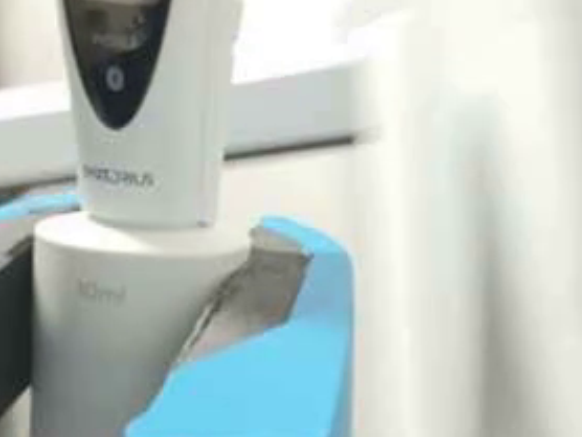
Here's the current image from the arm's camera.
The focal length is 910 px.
- the spot at pixel column 578, row 82 minus the spot at pixel column 193, row 185 depth (cm): 24.8
- the spot at pixel column 120, row 396 observed depth (cm): 12.0
- camera-to-spot at pixel column 145, row 82 distance (cm): 11.2
- the spot at pixel column 547, row 358 observed depth (cm): 39.0
